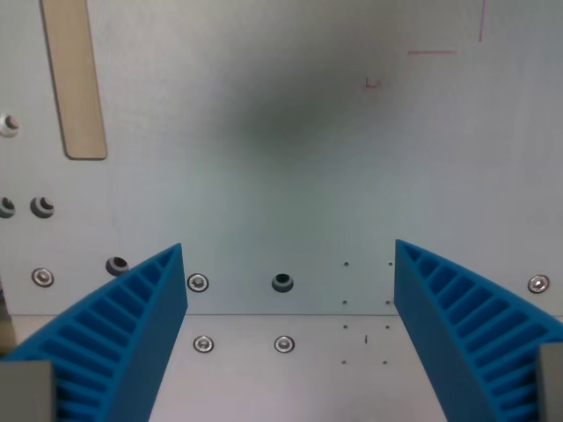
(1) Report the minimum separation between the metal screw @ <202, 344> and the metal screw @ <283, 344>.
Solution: 5.4 centimeters
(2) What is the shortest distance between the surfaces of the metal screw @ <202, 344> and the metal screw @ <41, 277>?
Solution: 12.6 centimeters
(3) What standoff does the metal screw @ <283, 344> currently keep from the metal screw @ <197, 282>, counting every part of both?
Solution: 7.7 centimeters
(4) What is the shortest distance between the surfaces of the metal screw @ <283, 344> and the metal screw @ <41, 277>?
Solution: 19.2 centimeters
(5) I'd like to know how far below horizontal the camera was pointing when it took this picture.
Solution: 68°
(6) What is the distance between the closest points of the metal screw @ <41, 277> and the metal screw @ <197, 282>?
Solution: 11.0 centimeters
